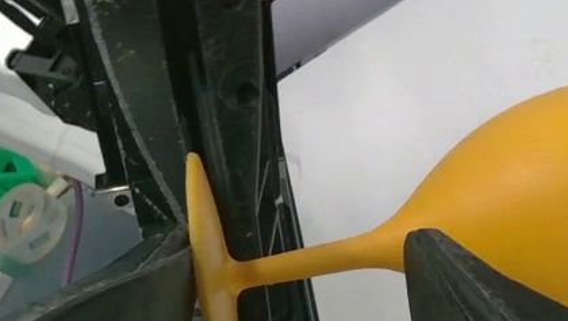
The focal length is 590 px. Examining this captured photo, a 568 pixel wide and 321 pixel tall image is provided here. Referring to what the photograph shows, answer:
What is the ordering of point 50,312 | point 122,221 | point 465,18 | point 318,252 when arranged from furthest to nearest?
point 122,221 → point 465,18 → point 318,252 → point 50,312

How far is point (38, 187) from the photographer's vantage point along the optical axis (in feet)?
2.88

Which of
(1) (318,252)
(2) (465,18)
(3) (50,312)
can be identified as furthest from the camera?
(2) (465,18)

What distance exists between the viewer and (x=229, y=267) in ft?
0.56

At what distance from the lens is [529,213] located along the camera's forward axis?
0.15 metres

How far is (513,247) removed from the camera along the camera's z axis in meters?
0.15

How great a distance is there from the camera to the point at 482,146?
168mm

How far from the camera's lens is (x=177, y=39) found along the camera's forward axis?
0.655 ft

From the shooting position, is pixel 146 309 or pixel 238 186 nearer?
pixel 146 309

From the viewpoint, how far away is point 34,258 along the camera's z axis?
33.95 inches

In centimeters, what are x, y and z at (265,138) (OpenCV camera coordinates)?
(-0.7, -0.8, 22.7)

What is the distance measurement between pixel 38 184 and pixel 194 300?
80.8 cm

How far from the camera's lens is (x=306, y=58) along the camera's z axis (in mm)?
795

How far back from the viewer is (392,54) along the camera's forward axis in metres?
0.66

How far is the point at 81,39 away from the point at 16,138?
0.31 m

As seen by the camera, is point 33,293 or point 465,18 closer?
point 465,18

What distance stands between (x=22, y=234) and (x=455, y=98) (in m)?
0.63

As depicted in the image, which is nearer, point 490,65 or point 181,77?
point 181,77

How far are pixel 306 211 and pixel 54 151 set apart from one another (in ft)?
0.81

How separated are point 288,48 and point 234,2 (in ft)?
2.00

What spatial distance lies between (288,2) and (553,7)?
325 millimetres

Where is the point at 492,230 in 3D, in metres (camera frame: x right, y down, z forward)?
(0.056, 0.019, 0.154)

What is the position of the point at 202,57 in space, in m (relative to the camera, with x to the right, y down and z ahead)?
(-0.027, -0.034, 0.195)
